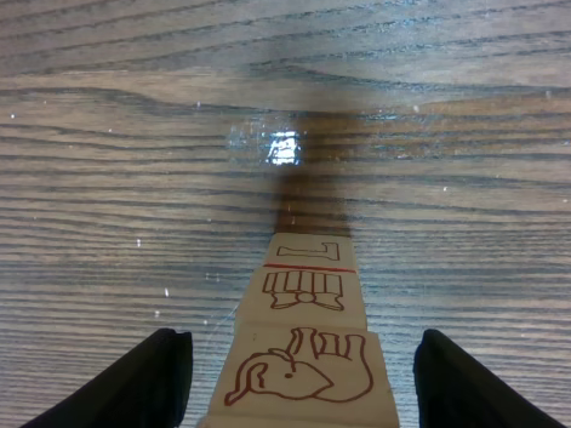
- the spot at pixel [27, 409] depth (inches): 7
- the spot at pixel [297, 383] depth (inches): 3
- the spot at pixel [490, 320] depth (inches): 6
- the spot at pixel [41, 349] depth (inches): 7
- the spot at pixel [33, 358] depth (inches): 7
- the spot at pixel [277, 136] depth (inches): 5
